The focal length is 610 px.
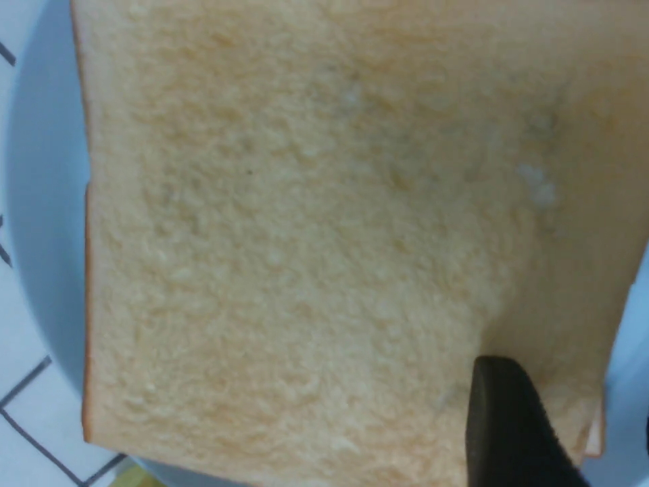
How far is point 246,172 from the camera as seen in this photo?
4.43 inches

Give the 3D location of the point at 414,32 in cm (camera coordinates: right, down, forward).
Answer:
(1.5, -3.5, 10.1)

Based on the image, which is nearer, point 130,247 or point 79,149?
point 130,247

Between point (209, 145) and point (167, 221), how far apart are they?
1.7 centimetres

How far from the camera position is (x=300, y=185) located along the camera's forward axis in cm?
11.2

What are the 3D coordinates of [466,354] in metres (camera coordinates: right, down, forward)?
(0.027, 0.021, 0.115)

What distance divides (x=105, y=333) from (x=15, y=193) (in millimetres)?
66

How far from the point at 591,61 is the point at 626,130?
1.3 cm

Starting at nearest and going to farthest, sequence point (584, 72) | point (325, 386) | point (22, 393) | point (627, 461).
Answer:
point (584, 72) < point (325, 386) < point (627, 461) < point (22, 393)

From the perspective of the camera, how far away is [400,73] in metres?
0.103

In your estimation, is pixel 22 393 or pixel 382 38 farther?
pixel 22 393

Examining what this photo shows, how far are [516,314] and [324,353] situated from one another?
0.123ft

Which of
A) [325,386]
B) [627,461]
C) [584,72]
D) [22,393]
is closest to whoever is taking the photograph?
[584,72]

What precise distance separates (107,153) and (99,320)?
0.114 feet

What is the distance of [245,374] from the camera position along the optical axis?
4.91 inches

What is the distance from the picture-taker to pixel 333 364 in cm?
12.0

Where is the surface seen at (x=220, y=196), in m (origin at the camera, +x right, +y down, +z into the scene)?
(-0.019, -0.009, 0.115)

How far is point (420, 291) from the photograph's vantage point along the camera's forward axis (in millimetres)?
113

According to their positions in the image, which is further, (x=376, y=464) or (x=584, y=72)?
(x=376, y=464)

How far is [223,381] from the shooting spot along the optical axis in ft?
0.413

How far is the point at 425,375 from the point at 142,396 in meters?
0.059

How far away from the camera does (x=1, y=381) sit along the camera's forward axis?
20.8 centimetres

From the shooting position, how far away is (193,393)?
12.8 cm
